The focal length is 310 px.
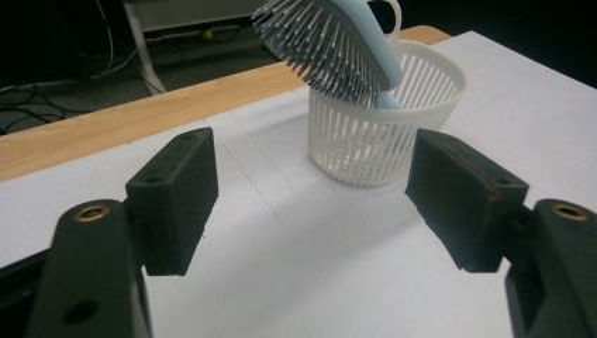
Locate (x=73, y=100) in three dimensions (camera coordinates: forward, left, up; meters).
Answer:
(1.414, 1.049, 0.321)

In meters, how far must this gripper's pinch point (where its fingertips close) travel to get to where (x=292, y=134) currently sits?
0.232

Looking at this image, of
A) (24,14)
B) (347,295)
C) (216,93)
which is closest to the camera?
(347,295)

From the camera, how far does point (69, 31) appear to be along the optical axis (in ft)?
4.055

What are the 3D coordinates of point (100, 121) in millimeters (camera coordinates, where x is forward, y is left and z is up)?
(354, 231, 56)

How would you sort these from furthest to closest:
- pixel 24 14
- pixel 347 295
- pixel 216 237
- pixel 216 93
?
pixel 24 14 > pixel 216 93 > pixel 216 237 > pixel 347 295

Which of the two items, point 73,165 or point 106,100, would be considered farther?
point 106,100

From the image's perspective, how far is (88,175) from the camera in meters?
0.275

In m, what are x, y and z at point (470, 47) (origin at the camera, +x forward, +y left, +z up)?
(0.519, -0.294, 0.209)

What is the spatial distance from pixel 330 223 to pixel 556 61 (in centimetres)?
70.2

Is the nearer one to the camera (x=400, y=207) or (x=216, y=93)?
(x=400, y=207)

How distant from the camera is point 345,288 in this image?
0.733 feet

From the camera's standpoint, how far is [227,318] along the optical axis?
20.2 cm

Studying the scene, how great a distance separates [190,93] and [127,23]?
1.278m

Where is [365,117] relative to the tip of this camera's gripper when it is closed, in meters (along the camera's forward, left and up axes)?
(0.117, -0.044, 0.033)

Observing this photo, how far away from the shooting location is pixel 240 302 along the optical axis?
210 mm

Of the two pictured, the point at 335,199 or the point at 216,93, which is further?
the point at 216,93

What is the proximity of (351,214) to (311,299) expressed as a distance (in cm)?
8.3

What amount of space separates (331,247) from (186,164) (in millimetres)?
184

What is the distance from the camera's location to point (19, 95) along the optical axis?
1432mm

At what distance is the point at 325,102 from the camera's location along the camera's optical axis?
23.7 cm

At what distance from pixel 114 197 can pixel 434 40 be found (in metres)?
0.576

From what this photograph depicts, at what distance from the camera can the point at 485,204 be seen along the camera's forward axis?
75mm

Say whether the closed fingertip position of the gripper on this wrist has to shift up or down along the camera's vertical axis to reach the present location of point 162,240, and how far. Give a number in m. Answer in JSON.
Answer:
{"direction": "down", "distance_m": 0.022}

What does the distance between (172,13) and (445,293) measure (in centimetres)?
163.1

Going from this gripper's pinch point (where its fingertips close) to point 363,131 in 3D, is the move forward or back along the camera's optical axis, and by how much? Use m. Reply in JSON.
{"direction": "forward", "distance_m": 0.128}

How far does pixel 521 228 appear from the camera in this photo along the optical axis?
0.238 ft
